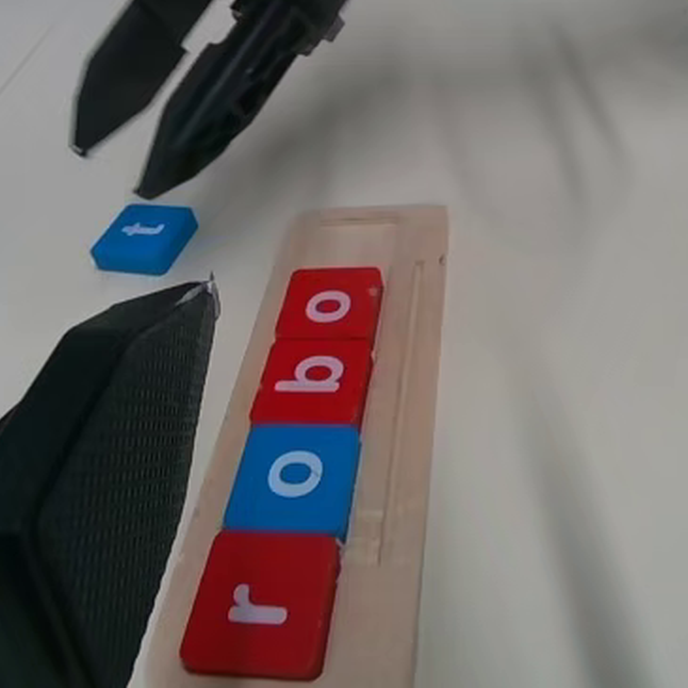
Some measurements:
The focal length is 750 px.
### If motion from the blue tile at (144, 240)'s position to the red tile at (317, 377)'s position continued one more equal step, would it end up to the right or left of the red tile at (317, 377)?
Right

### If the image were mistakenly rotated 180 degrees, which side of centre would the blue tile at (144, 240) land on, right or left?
Right

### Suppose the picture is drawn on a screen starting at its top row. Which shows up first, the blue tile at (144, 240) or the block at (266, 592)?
The blue tile

